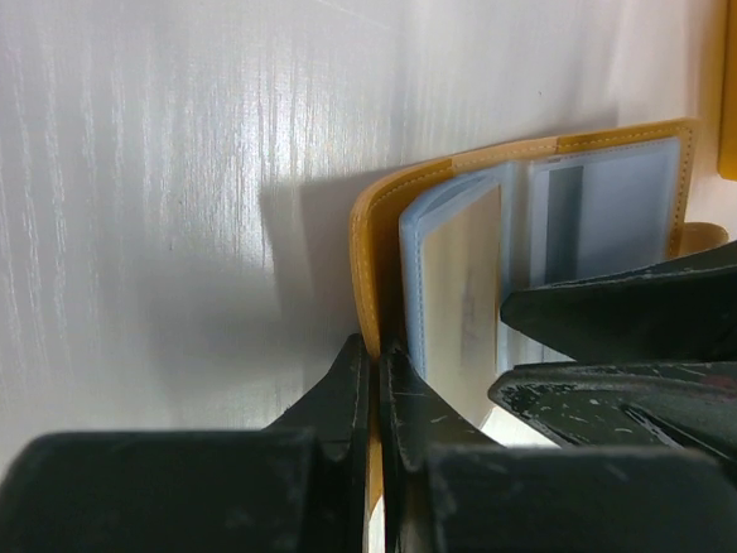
Who's closer to the camera, pixel (608, 264) or pixel (388, 344)?
pixel (388, 344)
Who's closer to the camera, pixel (38, 178) or pixel (369, 42)?
pixel (38, 178)
Who's closer to the camera, pixel (533, 419) or pixel (114, 71)?
pixel (114, 71)
Give the depth of pixel (130, 140) relative to the camera. In centimeters, please. Just the number.
10.0
Please compute the straight-line distance between pixel (130, 140) and pixel (533, 419). In centimeters, please. Just the number.
12.4
Distance from pixel (608, 264) to pixel (114, 71)? In centimeters, please. Just the number.
16.9
